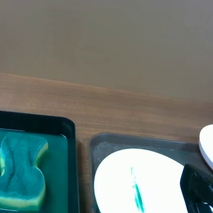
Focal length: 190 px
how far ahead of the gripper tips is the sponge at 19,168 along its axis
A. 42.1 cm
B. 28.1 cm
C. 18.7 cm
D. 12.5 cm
D
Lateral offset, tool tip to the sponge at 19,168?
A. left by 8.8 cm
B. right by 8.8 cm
A
